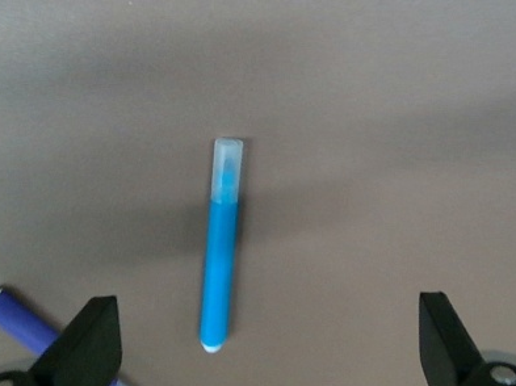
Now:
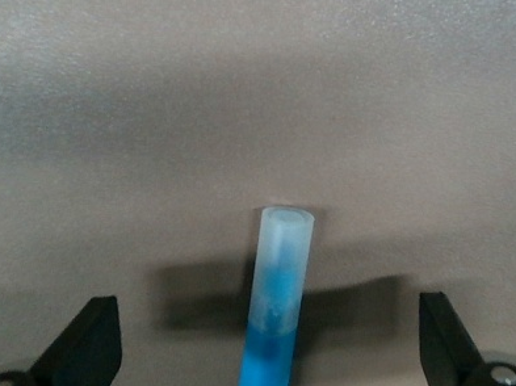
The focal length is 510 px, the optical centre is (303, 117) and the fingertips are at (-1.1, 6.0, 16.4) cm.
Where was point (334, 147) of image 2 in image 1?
[270, 96]
